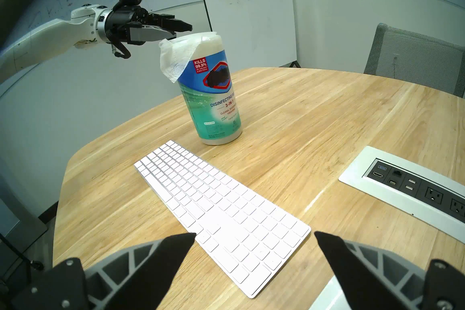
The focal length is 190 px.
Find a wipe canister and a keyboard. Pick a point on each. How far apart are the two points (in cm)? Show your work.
Wipe canister: at (204, 77), depth ≈ 34.7 cm
Keyboard: at (247, 234), depth ≈ 26.3 cm
Gap across the image ≈ 28.0 cm
Depth gap = 34.7 - 26.3 = 8.4 cm
Straight-line distance = √(gap across the image² + depth gap²) = √(28.0² + 8.4²) = 29.2 cm
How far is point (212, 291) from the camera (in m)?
0.22
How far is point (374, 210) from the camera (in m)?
0.26
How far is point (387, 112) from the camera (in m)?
0.45
